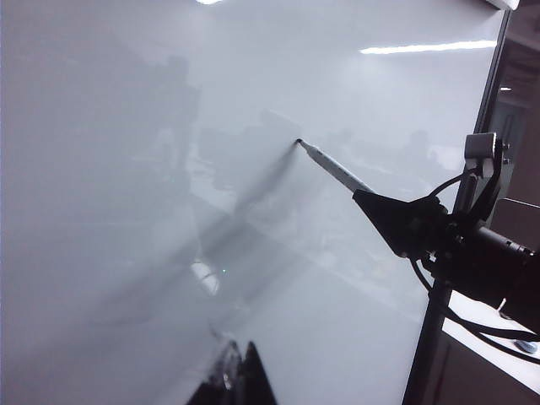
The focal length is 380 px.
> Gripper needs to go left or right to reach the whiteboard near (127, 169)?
Confirmed: left.
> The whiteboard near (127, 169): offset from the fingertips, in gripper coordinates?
Move 12.1 cm to the left, 5.4 cm down and 23.6 cm forward.
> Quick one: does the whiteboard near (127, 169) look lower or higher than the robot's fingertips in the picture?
The whiteboard near (127, 169) is higher in the picture.
